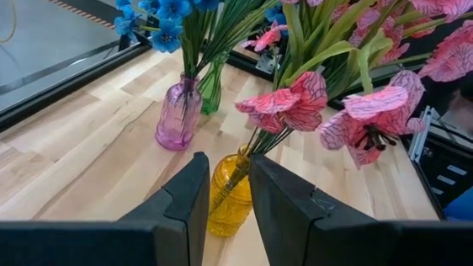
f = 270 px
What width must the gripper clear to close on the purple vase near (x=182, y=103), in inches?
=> approx. 2.4in
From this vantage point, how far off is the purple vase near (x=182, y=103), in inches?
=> approx. 16.4in
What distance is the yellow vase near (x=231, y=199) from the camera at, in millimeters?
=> approx. 320mm
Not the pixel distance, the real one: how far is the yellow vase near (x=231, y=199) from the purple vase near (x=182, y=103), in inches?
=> approx. 6.6in
